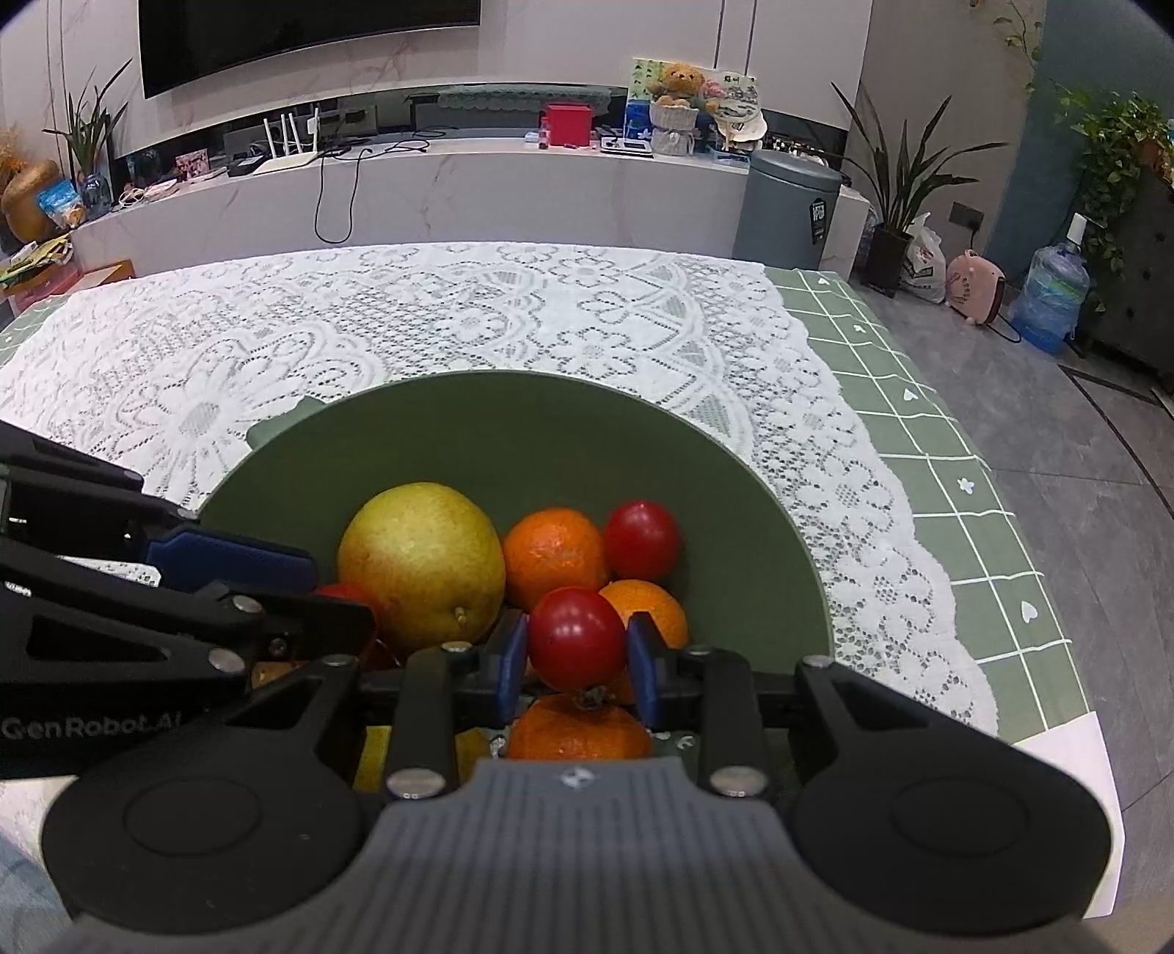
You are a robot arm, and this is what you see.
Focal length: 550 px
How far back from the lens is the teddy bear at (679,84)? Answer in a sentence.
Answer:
It's 127.6 cm away.
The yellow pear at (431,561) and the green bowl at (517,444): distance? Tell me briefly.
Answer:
Roughly 6.3 cm.
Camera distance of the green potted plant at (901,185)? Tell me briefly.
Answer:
133.5 cm or so.
